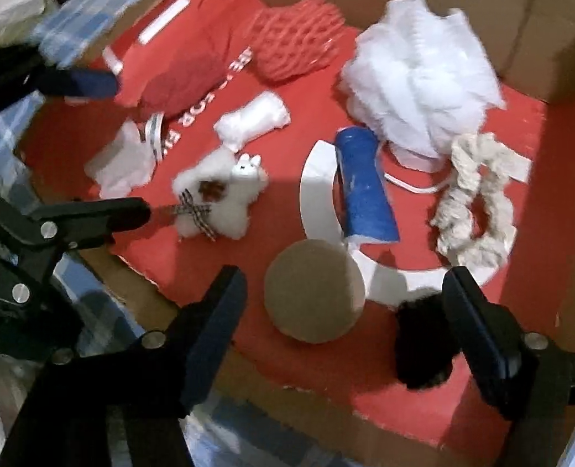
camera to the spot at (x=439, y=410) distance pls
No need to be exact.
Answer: About 146 millimeters
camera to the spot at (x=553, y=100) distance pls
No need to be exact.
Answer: About 185 millimeters
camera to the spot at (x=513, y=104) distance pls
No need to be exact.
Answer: About 198 millimeters
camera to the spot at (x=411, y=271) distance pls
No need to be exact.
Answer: About 176 millimeters
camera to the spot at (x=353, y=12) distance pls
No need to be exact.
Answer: About 235 millimeters
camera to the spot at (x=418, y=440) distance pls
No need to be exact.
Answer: About 138 millimeters
